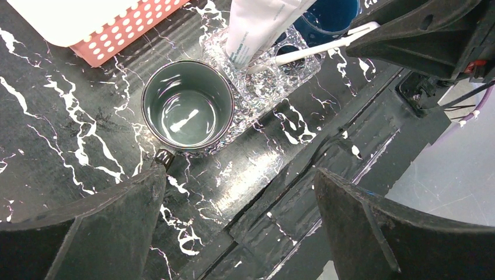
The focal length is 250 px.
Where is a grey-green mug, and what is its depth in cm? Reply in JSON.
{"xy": [188, 97], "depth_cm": 32.5}
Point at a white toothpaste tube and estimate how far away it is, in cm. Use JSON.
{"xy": [258, 16], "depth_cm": 20.6}
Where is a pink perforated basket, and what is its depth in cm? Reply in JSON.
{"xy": [112, 37], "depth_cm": 28.2}
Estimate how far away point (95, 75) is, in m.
0.31
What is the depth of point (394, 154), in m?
0.40
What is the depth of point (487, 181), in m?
0.44
